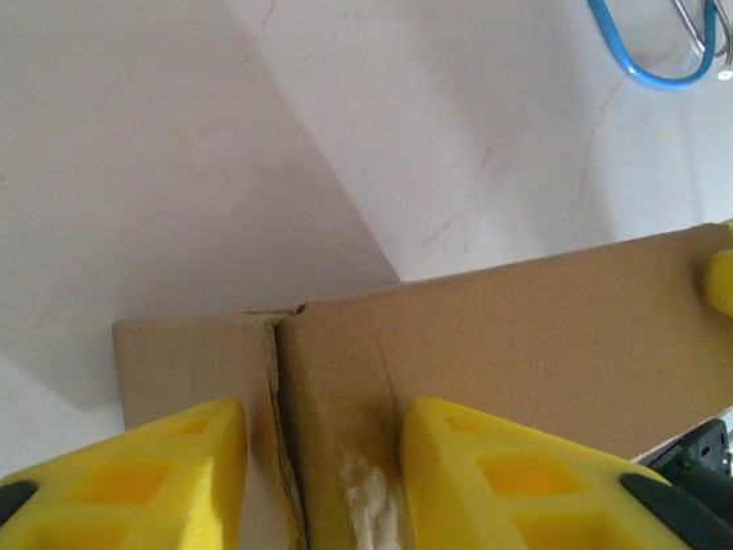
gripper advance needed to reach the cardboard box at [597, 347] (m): 0.031
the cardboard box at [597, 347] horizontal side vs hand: right
